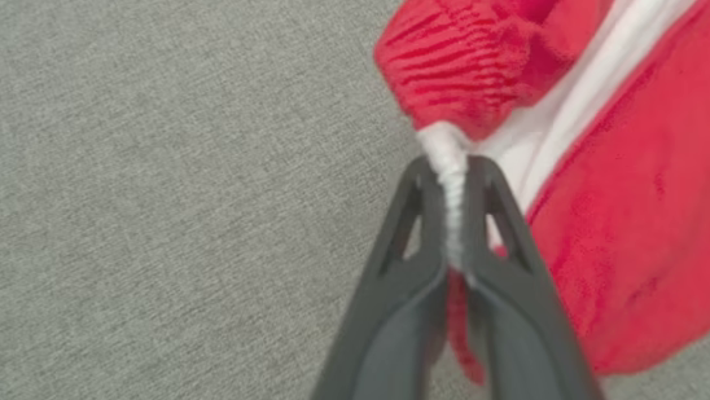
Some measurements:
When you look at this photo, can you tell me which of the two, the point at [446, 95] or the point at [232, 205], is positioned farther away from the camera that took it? the point at [232, 205]
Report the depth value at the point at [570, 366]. approximately 2.6 inches
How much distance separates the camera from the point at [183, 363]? approximately 7.9 inches
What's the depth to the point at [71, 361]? approximately 8.1 inches
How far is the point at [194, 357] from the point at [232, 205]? approximately 1.9 inches
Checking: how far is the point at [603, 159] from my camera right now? approximately 5.3 inches
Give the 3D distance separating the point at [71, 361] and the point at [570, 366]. approximately 7.0 inches
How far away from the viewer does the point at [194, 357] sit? approximately 7.9 inches
